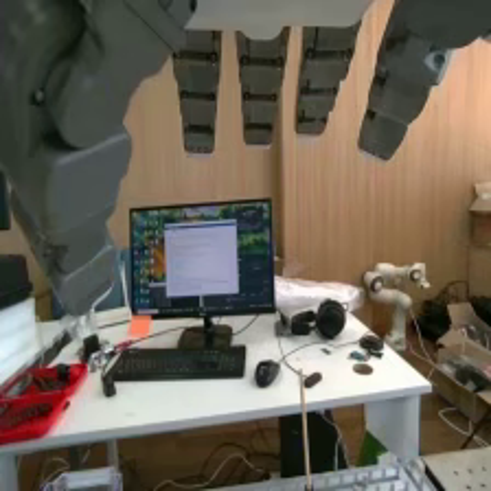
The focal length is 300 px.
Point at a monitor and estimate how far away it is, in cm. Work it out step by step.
Pixel: (202, 257)
Edges: (132, 265), (273, 260)
Size in pixels = sqrt((273 - 132)^2 + (265 - 260)^2) = 141 px
Physical size: about 53.0 cm
Distance from the camera = focal length * physical size / size in pixels = 300 * 53.0 / 141 = 112.8 cm
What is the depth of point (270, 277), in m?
1.12
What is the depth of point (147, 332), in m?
1.09
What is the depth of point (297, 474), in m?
1.12
